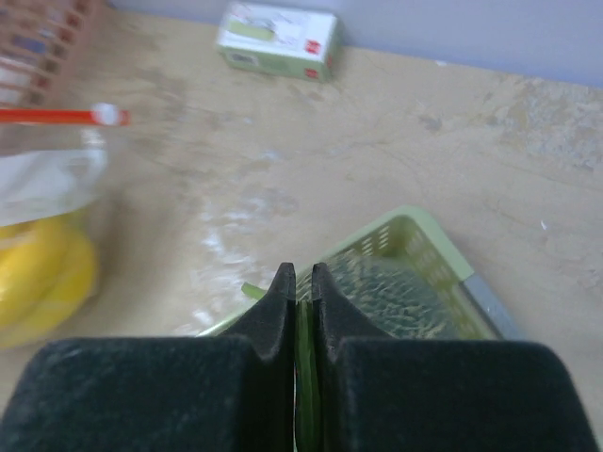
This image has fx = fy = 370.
Any idea how far the spot at pixel (532,195) is from the spot at pixel (465,81), in cm?
The 3D distance between the spot at pixel (532,195) and the spot at pixel (465,81) comes to 12.9 centimeters.
Say how much deeper the spot at pixel (483,270) sits than the spot at pixel (431,257). Give it in cm.
The front-to-back separation from the spot at pixel (431,257) back to the spot at pixel (483,270) is 5.6 centimeters.
Estimate depth: the spot at pixel (402,46). Give it in cm.
The scene depth at the spot at pixel (402,46) is 37.4 centimeters.
Measure how far the spot at pixel (497,67) and the spot at pixel (483,270) are from each other. Give it in cm.
The segment joining the spot at pixel (497,67) and the spot at pixel (483,270) has a length of 20.3 centimeters.
Given 30 centimeters, is the spot at pixel (224,215) nearer the camera than that?
no
Find the real distance, not the image one, between the spot at pixel (431,257) and the spot at pixel (402,46). Give it in cm.
The direct distance between the spot at pixel (431,257) and the spot at pixel (402,46) works out to 23.6 centimeters.
Give me the depth of the spot at pixel (497,67). Give it in cm.
The spot at pixel (497,67) has a depth from the camera of 35.9 centimeters.
